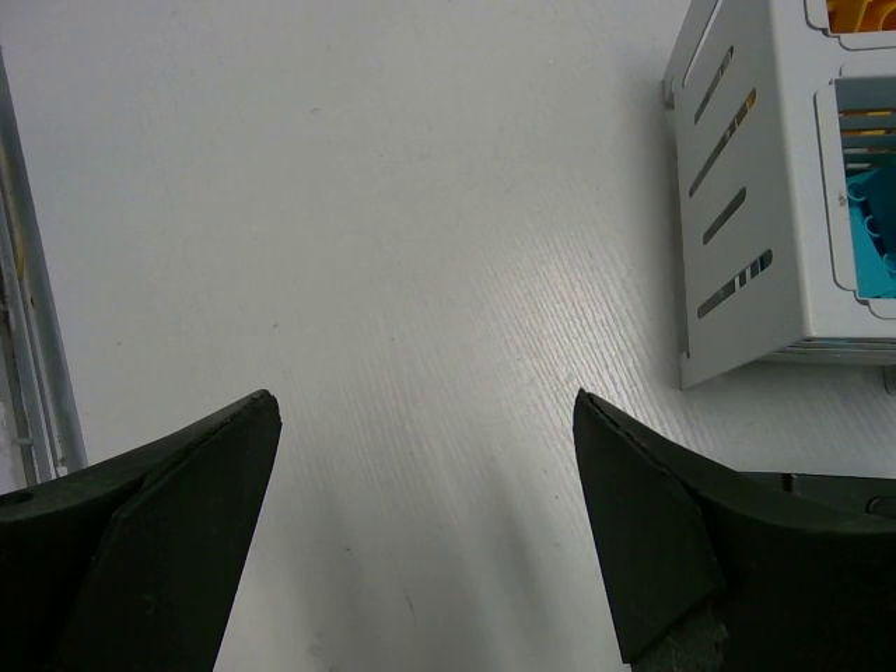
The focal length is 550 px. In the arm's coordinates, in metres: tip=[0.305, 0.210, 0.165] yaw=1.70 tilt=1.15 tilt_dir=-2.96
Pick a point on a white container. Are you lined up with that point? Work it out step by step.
White container: at (760, 83)
Where the gripper would land if lowered vertically: (468, 447)
Gap right in the picture ≈ 0.113 m
Gap up in the picture ≈ 0.117 m
Picture right, in the arm's axes = (cos(yaw), sin(yaw)) = (cos(1.70), sin(1.70)) = (-0.129, 0.992)
Picture up, in the arm's axes = (-sin(yaw), cos(yaw)) = (-0.992, -0.129)
Move = gap right * picture right + gap up * picture up = 0.113 * (-0.129, 0.992) + 0.117 * (-0.992, -0.129) = (-0.131, 0.097) m
New position = tip + move = (0.305, 0.210) + (-0.131, 0.097) = (0.174, 0.307) m
Distance to move = sqrt((-0.131)^2 + 0.097^2) = 0.163 m
Lined up (within 0.02 m)? 0.163 >= 0.02, so no
